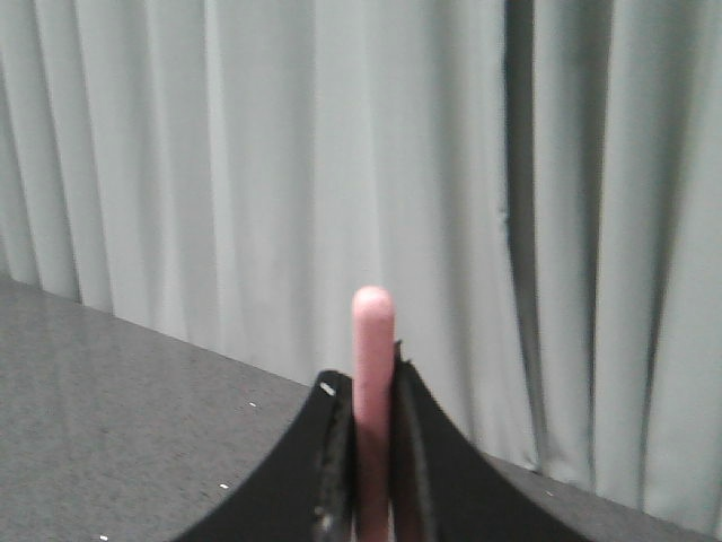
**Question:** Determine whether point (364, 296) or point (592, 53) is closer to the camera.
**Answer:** point (364, 296)

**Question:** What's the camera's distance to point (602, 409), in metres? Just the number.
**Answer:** 0.613

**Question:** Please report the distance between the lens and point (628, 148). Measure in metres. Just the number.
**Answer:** 0.524

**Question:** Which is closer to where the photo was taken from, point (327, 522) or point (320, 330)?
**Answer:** point (327, 522)

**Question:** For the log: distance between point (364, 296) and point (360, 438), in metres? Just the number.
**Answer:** 0.026

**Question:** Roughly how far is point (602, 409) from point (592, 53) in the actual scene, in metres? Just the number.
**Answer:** 0.372

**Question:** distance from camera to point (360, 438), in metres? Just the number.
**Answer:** 0.099

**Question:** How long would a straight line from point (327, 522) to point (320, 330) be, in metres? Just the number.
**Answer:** 0.757

